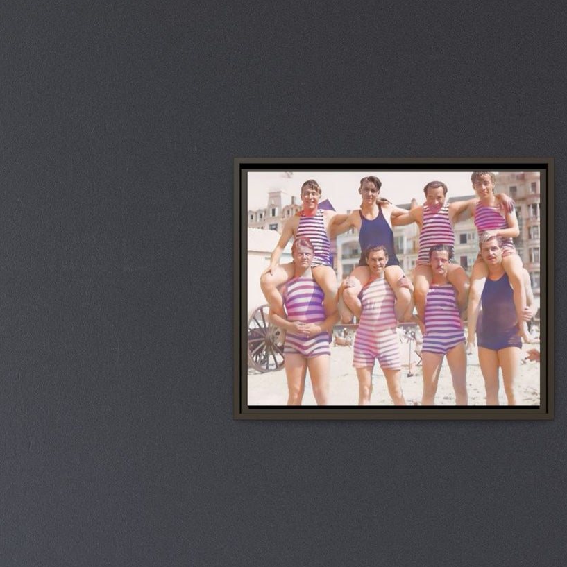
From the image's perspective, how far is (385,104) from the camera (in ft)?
7.10

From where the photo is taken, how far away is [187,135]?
7.11ft

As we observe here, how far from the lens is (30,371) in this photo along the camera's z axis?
212 centimetres

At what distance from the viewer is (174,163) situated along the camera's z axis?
2158mm

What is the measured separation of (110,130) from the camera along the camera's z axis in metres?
2.17

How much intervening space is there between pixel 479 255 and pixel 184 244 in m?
0.57

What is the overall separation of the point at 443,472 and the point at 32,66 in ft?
3.67

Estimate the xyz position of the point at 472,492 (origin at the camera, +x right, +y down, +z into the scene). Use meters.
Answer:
(0.36, 0.40, 2.08)

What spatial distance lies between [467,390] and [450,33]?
69 cm

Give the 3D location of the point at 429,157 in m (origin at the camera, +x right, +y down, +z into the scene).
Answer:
(0.28, -0.24, 2.15)

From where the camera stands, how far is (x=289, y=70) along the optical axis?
218 cm

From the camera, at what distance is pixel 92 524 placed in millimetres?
2082

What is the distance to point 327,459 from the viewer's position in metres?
2.09

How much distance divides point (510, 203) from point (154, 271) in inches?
27.5

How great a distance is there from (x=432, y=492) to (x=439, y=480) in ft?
0.09

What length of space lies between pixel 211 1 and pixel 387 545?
1107 mm

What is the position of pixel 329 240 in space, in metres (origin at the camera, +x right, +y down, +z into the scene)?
(0.09, -0.08, 2.12)

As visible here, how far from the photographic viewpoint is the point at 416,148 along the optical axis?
2.16 m
